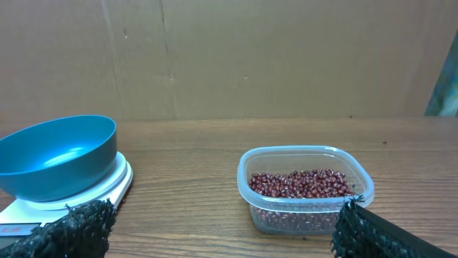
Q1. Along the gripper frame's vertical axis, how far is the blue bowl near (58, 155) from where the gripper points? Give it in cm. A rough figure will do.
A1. 14 cm down.

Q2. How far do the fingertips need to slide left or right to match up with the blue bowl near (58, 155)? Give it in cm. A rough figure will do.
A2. 29 cm to the left.

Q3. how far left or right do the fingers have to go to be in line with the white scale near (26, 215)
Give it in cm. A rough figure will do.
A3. 27 cm to the left.

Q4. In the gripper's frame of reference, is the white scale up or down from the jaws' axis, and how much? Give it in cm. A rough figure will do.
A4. 17 cm down.

